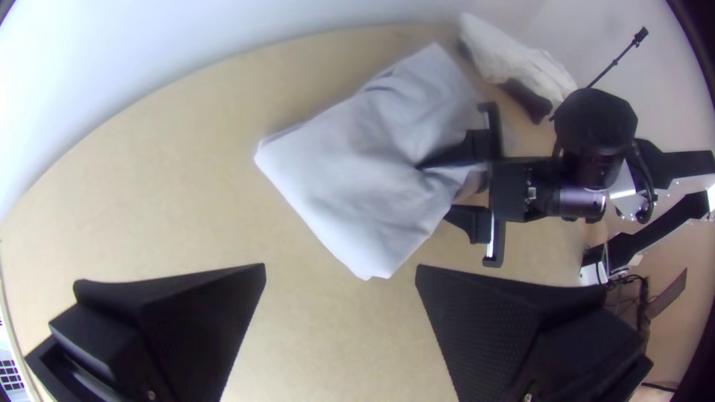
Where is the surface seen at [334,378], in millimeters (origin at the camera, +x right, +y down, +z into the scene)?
(-4, 164, 205)

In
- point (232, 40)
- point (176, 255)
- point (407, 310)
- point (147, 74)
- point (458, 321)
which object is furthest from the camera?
point (232, 40)

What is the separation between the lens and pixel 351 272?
24.7 centimetres

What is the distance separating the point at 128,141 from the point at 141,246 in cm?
14.3

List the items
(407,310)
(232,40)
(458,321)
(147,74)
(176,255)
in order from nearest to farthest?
(458,321)
(176,255)
(407,310)
(147,74)
(232,40)

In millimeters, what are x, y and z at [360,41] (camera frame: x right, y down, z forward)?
(39, -298, 396)

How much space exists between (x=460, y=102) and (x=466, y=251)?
19.3cm

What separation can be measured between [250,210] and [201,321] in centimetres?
19.6

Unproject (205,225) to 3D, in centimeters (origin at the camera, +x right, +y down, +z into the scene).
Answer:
(-13.3, 2.0, 23.0)

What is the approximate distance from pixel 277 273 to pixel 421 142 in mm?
209

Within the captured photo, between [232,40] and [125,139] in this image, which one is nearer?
[125,139]

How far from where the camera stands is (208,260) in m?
0.22

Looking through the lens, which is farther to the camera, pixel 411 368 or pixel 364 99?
pixel 364 99

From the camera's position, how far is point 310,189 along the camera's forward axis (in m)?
0.23

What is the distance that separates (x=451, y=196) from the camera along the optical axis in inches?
10.10

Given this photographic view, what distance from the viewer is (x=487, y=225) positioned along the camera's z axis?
22.7cm

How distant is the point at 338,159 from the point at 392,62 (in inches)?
10.63

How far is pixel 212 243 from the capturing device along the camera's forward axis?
22.6 cm

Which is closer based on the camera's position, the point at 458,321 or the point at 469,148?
the point at 458,321

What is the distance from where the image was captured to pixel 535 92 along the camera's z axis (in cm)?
42.7

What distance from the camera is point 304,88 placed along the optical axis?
32.0 cm

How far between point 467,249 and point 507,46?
44.1 centimetres

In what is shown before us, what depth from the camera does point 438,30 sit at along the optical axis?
1.637ft
